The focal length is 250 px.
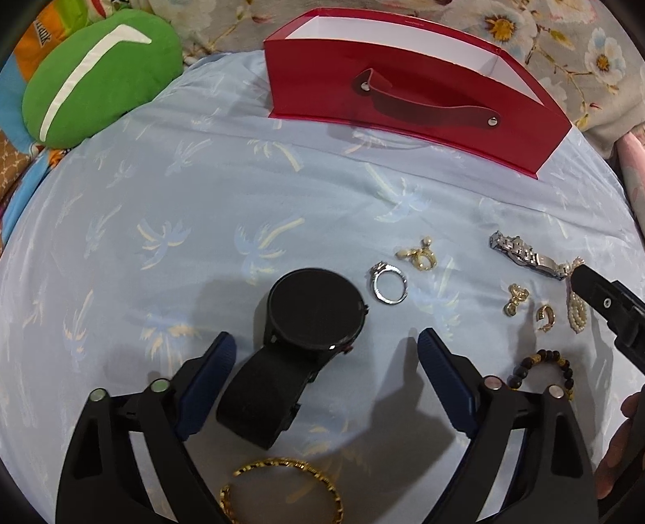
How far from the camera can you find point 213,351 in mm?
92

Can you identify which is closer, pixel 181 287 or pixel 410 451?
pixel 410 451

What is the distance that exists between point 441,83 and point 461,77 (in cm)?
2.1

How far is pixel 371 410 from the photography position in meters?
0.103

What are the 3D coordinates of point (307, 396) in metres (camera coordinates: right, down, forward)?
(-0.007, 0.063, 0.106)

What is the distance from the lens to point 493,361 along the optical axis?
0.368 ft

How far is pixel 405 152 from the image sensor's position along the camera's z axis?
0.206 m

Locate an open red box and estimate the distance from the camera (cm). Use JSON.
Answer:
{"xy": [411, 94], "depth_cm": 18.2}

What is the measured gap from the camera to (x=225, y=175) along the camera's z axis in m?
0.177

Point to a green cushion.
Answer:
[94, 69]

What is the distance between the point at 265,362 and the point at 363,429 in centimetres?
5.7

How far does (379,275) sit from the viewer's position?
13.9 cm

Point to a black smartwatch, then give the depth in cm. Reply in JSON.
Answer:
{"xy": [308, 323], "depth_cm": 10.5}

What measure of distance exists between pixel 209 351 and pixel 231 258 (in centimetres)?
6.5

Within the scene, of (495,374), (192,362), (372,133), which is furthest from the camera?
(372,133)

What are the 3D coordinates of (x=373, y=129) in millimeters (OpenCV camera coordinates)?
(51, -132, 224)

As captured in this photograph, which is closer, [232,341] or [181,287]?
[232,341]

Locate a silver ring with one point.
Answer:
(388, 282)

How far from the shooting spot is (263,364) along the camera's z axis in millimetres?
87

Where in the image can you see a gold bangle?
(280, 492)

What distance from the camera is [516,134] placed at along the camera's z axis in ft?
0.585

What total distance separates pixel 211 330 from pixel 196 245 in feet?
0.191
